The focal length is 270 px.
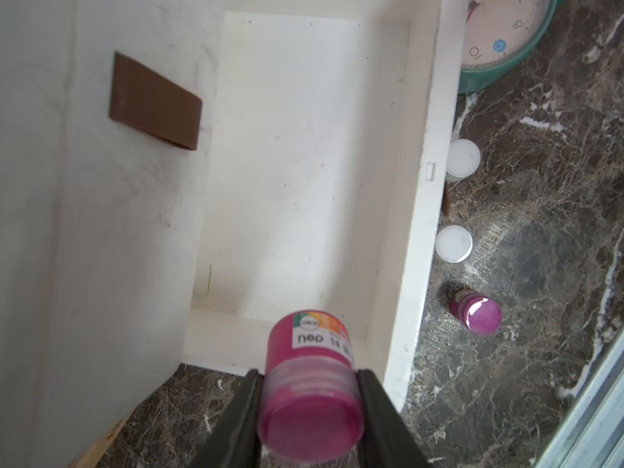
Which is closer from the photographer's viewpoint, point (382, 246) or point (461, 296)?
point (382, 246)

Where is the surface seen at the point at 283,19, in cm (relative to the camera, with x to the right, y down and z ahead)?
(-2.2, -15.4, 20.2)

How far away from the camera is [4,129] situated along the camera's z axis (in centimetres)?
7.0

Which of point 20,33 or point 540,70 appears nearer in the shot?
point 20,33

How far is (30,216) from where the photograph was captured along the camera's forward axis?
0.257ft

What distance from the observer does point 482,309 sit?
0.241 m

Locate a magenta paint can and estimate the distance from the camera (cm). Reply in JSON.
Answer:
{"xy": [309, 420], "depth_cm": 7.3}

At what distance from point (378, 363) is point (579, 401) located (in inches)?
9.57

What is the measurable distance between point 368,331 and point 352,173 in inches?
4.57

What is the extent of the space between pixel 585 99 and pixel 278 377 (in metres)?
0.362

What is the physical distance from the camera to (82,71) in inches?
3.31

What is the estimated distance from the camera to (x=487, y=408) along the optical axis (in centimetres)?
27.5

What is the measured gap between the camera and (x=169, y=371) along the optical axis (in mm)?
163

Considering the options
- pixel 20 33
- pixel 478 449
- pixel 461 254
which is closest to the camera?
pixel 20 33

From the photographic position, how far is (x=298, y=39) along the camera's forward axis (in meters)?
0.202

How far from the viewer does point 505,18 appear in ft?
0.764

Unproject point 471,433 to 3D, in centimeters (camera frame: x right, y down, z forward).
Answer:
(16.7, 19.6, 27.8)

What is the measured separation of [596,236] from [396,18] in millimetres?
270
